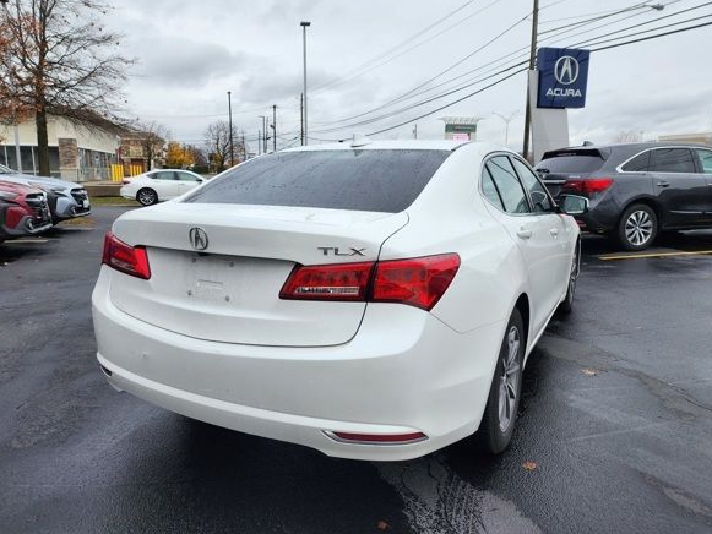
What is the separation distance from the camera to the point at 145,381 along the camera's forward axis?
2434 millimetres

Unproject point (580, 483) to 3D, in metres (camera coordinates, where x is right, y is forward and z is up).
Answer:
(1.05, 2.65, -1.01)

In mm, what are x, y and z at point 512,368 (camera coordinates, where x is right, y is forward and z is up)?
(823, 2970, -530)

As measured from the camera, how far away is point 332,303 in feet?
6.85

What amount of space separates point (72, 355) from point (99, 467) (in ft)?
5.95

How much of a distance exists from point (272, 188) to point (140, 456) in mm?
1515

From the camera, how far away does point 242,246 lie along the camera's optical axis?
2.20m

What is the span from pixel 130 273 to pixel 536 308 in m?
2.30

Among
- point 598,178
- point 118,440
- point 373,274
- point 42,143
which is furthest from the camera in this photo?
point 42,143

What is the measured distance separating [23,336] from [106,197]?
25.0m

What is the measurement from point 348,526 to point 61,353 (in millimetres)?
3016

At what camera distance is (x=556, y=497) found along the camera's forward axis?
2.53 m

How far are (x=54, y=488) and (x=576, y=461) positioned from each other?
249 centimetres

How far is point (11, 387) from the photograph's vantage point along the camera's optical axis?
3.61m

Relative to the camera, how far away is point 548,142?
17099 mm

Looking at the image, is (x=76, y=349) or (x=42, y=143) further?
(x=42, y=143)

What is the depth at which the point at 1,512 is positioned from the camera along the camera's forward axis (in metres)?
2.33

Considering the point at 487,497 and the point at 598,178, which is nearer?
the point at 487,497

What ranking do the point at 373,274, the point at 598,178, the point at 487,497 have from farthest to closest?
the point at 598,178, the point at 487,497, the point at 373,274

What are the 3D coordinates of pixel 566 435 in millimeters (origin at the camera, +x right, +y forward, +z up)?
(1157, 3117, -925)

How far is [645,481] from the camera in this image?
2663 millimetres

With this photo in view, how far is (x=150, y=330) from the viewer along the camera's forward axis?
2.42 m

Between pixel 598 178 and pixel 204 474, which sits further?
pixel 598 178
